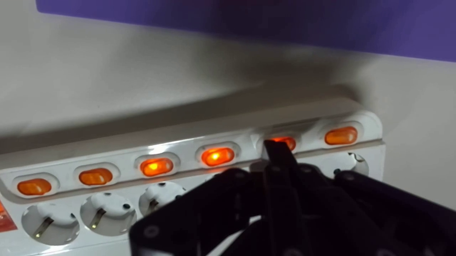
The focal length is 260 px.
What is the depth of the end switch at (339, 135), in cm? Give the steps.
Actual size ≈ 2.3 cm
Edge pixels: (324, 137), (357, 134)
Size in pixels = √((357 - 324)² + (137 - 134)²) = 33 px
Depth = focal length · actual size / size in pixels = 260 · 2.3 / 33 = 18.1 cm
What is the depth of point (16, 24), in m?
0.169
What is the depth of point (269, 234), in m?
0.077
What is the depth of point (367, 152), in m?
0.175
